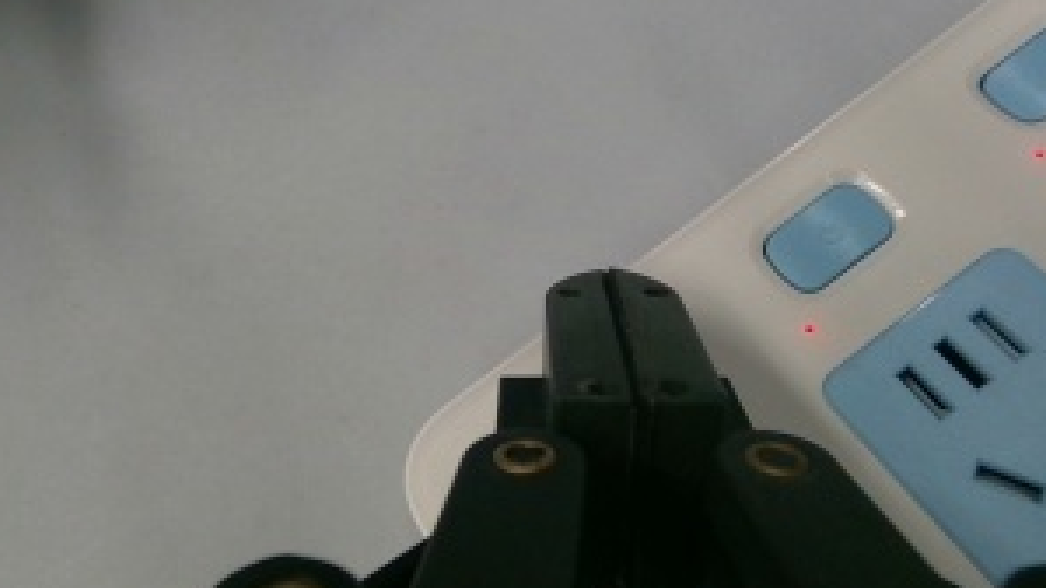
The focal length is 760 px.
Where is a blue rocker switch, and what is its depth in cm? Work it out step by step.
Position in the image: (834, 236)
Edges: (777, 274), (874, 200)
Apparent size = √((874 - 777)² + (274 - 200)²) = 122 px
Physical size ≈ 1.8 cm
Distance = focal length × physical size / apparent size = 760 × 1.8 / 122 = 11.2 cm
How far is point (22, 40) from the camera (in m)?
0.23
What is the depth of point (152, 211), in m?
0.19
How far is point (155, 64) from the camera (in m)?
0.21
